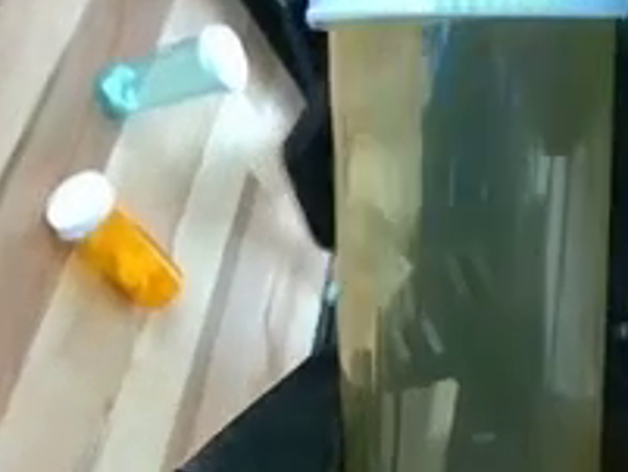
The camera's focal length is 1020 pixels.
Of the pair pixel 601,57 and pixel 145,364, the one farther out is pixel 145,364.
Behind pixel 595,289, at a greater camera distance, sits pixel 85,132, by 34.0 centimeters.
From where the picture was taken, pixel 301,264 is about 57.0 centimeters away.
